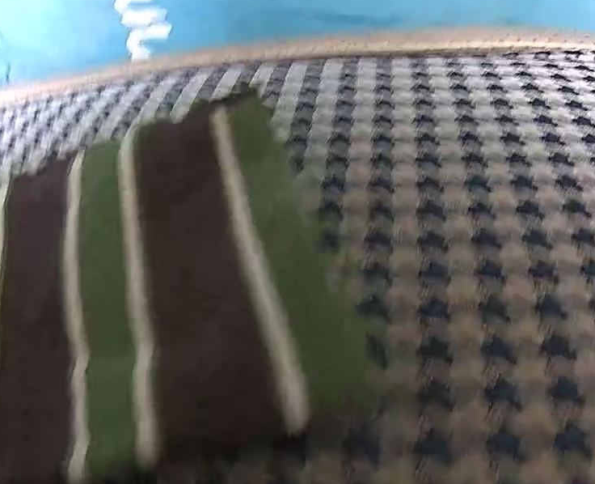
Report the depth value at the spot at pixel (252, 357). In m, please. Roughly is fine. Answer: 0.20
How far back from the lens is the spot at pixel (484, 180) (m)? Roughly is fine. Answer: 0.31
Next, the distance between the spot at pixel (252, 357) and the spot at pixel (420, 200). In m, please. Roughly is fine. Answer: 0.14
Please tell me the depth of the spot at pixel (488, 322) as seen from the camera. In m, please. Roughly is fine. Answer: 0.23
